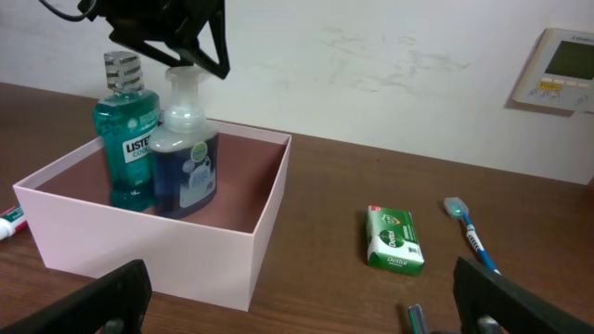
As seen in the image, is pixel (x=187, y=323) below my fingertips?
Yes.

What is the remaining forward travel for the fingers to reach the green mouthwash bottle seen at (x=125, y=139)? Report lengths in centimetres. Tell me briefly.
Roughly 20.8cm ahead of the tips.

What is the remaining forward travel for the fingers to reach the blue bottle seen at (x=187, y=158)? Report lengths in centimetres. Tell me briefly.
Roughly 22.4cm ahead of the tips.

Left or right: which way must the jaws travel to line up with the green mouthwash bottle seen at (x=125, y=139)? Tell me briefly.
The green mouthwash bottle seen at (x=125, y=139)? left.

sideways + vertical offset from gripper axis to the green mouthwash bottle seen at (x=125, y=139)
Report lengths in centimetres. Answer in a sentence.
To center the green mouthwash bottle seen at (x=125, y=139) on the tool axis, the gripper moves 16.8cm to the left and 2.8cm down.

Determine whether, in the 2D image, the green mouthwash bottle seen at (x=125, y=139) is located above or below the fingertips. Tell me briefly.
In the 2D image, the green mouthwash bottle seen at (x=125, y=139) is above the fingertips.

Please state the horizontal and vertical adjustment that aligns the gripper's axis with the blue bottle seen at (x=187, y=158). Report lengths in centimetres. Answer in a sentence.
Aligning the claw with the blue bottle seen at (x=187, y=158) in the tool frame takes 11.7cm to the left and 5.5cm down.

